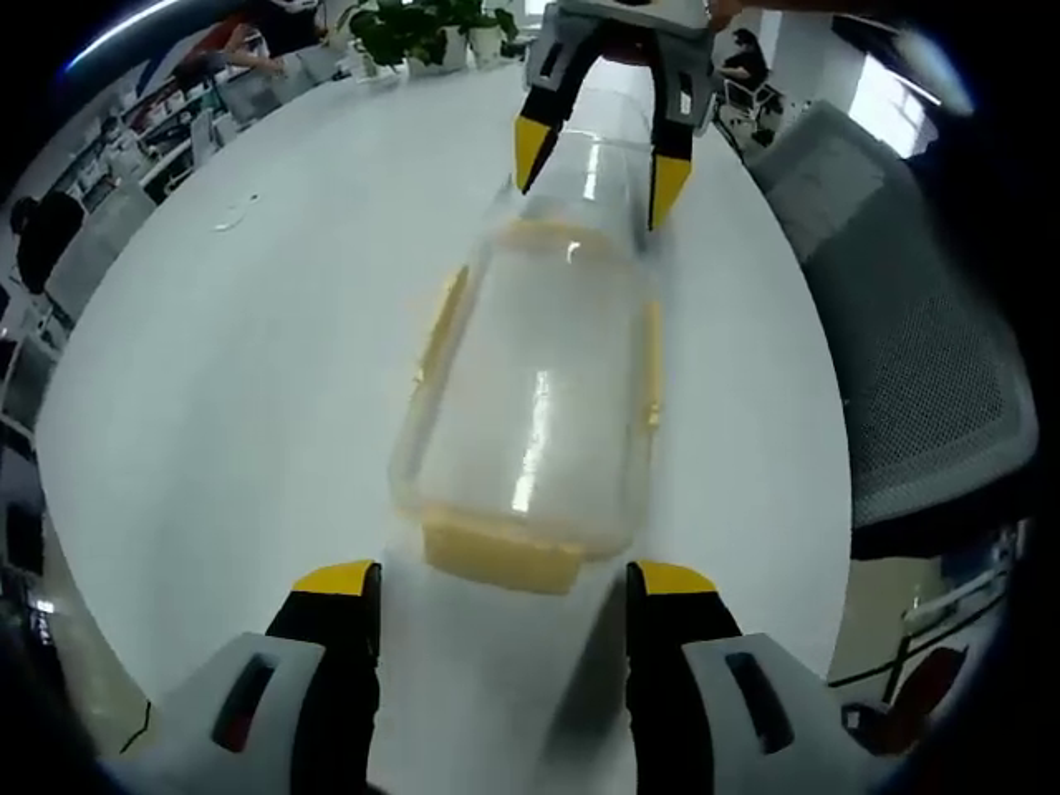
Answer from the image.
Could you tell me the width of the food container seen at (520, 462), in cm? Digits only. 12
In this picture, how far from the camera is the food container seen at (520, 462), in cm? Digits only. 15
